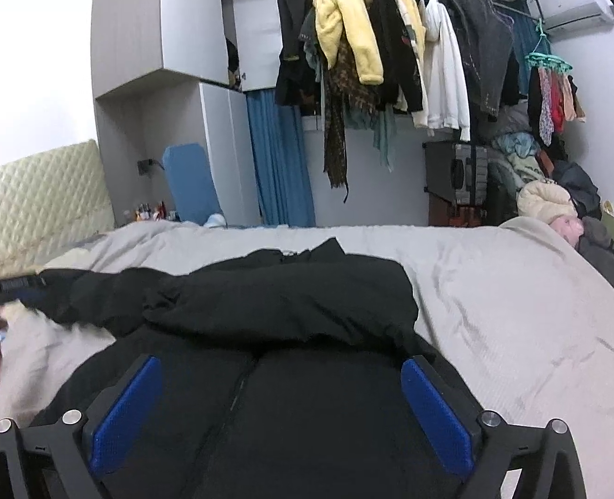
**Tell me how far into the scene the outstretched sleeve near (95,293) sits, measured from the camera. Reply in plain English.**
Somewhere near 50 cm.

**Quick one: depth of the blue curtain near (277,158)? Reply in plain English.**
That's 219 cm.

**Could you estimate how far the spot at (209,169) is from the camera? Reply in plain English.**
Its depth is about 147 cm.

